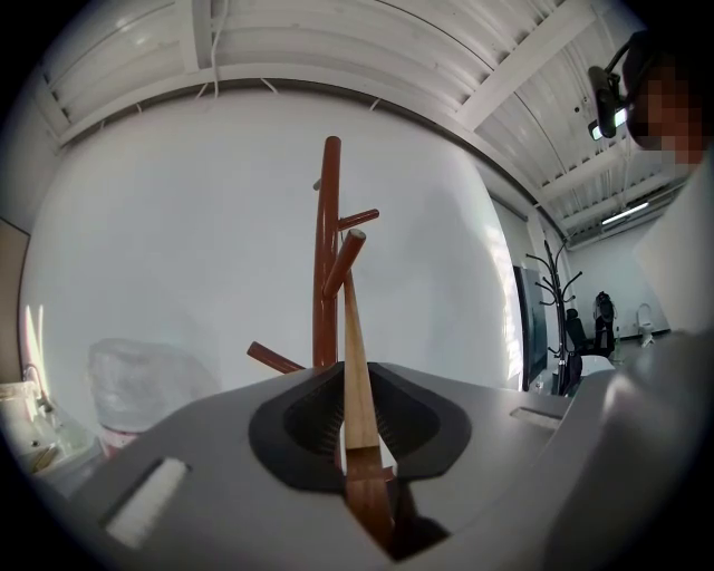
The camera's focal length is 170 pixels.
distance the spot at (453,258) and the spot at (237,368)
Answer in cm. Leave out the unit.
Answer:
89.8
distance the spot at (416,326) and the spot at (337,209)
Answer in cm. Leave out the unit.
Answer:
47.8
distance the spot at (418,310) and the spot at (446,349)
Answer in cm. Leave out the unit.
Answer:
20.3
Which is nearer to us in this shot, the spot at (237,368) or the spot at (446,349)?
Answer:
spot at (237,368)
